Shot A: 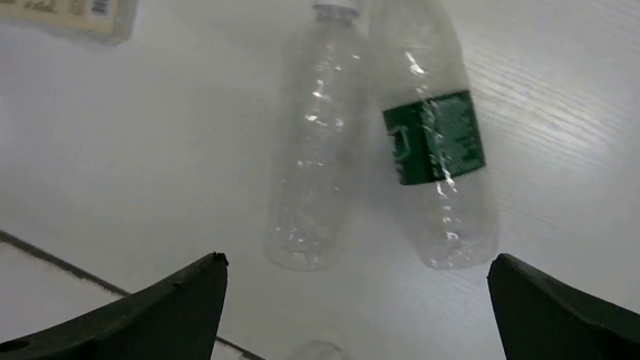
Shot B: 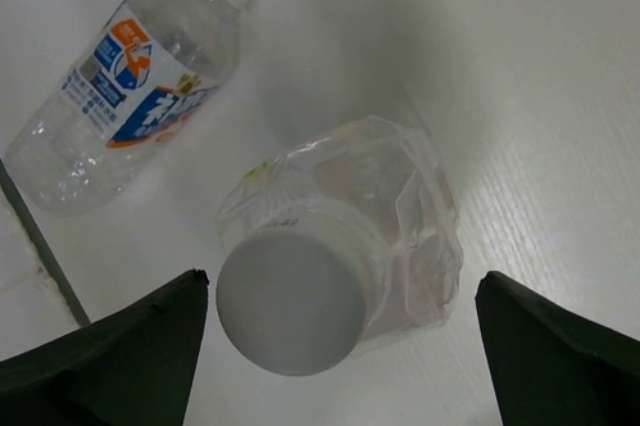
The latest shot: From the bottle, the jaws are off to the right as seen in the photo.
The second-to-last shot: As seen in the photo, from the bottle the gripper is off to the left.
